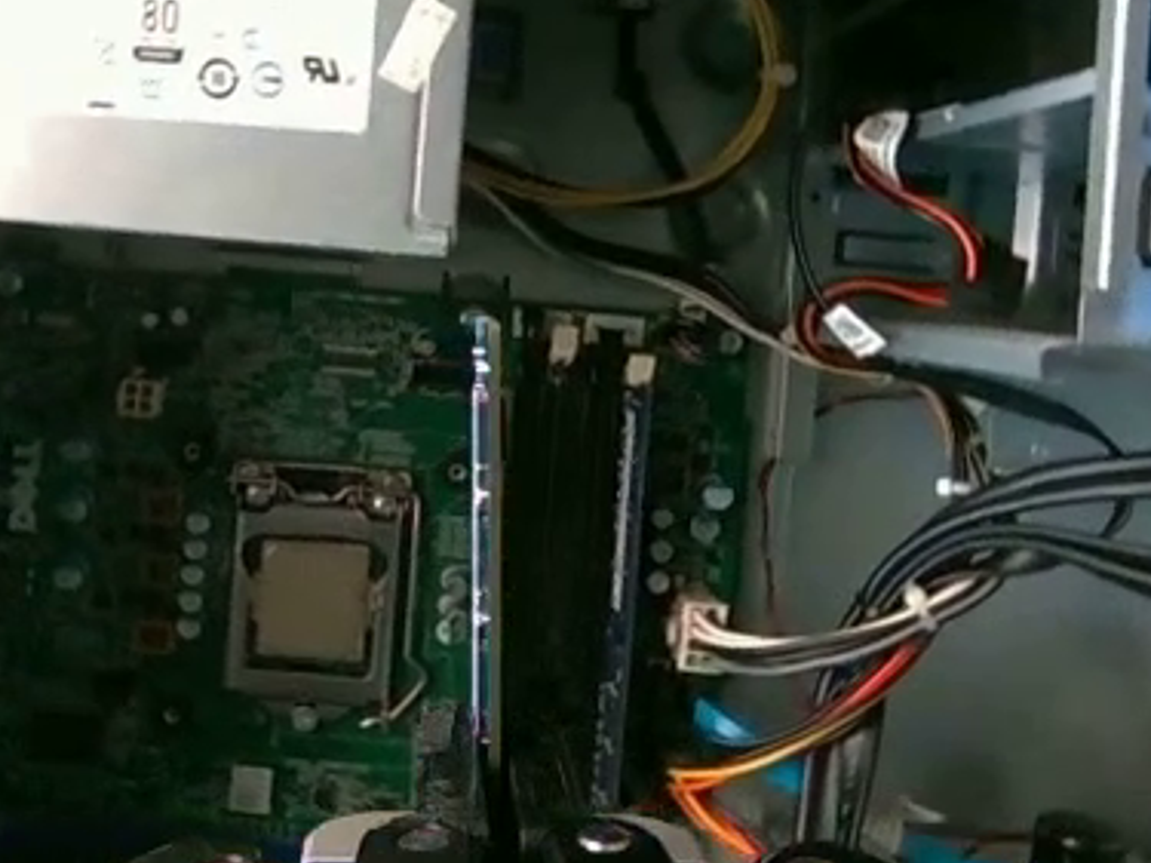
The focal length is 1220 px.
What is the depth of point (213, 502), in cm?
34.1
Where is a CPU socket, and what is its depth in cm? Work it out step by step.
Location: (317, 526)
Endpoints: (314, 704), (325, 468)
Size in pixels = √((325 − 314)² + (704 − 468)²) = 236 px
True size ≈ 6.5 cm
Distance from the camera = focal length × true size ÷ size in pixels = 1220 × 6.5 ÷ 236 = 33.6 cm
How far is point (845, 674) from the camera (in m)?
0.299
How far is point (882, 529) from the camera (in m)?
0.360
